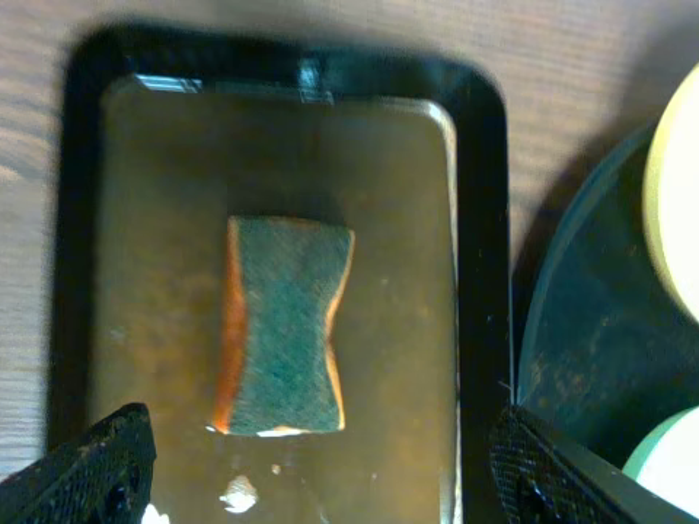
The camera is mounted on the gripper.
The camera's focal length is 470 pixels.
1. Say which is nearer to the lens: the sponge located at (x=286, y=329) or the spot at (x=674, y=208).
The sponge located at (x=286, y=329)
2. Say which is nearer to the lens: the spot at (x=462, y=440) or the spot at (x=290, y=310).
The spot at (x=290, y=310)
3. Say which is nearer to the lens: the spot at (x=680, y=112) or the spot at (x=139, y=181).
The spot at (x=139, y=181)
4. The sponge located at (x=286, y=329) is how far from the spot at (x=674, y=208)?
About 22.2 centimeters
5. is the camera less than 10 centimeters away from the spot at (x=294, y=453)
No
6. Please estimate how far the spot at (x=462, y=440) lies from the spot at (x=139, y=181).
About 20.2 centimeters
